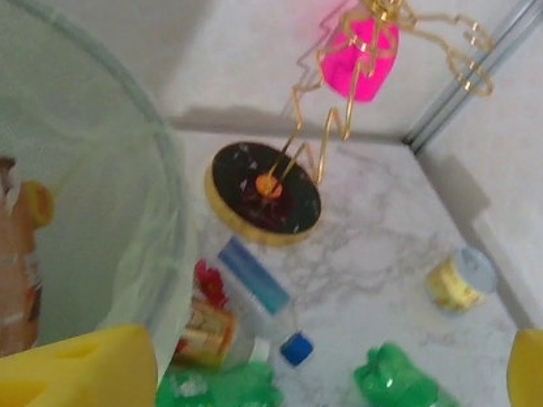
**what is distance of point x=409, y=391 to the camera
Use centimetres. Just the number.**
50.3

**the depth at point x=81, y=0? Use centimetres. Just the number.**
51.4

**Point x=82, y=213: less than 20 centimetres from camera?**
no

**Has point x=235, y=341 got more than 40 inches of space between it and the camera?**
no

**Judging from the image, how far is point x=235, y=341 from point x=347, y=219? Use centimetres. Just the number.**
28.8

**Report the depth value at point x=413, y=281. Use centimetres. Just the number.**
68.9

